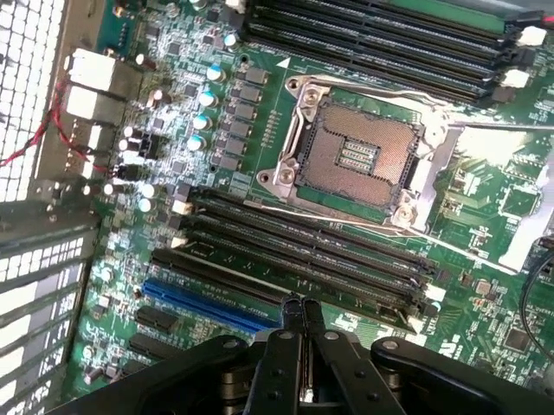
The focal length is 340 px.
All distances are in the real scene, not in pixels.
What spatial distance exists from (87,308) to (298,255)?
0.490 ft

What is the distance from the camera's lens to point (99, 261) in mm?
225

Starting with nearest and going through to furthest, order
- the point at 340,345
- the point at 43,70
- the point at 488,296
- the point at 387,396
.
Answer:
the point at 387,396
the point at 340,345
the point at 43,70
the point at 488,296

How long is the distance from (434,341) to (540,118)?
0.447 ft

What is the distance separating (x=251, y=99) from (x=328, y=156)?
0.054m

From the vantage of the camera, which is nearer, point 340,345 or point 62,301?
point 340,345

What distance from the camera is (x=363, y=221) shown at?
0.643ft

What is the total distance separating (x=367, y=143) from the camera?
0.190 meters

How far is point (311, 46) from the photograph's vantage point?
18.8cm

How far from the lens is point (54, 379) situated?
0.748 feet

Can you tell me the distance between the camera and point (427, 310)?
0.179 m

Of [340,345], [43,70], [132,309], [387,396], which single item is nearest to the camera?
[387,396]

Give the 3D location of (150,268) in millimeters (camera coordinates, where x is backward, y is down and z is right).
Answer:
(-220, 37, -82)

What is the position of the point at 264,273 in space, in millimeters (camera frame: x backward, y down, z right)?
(-186, 34, -7)

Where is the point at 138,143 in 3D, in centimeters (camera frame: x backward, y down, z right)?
(-20.9, -4.2, -8.5)

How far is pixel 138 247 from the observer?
0.219 metres

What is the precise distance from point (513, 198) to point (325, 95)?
11.8cm

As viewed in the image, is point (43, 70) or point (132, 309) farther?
point (132, 309)

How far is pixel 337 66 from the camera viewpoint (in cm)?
18.9

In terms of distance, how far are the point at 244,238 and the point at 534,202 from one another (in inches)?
6.40

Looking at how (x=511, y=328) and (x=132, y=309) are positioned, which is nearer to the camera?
(x=511, y=328)

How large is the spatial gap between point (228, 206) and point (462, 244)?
13.7 cm

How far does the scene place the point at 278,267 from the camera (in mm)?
197
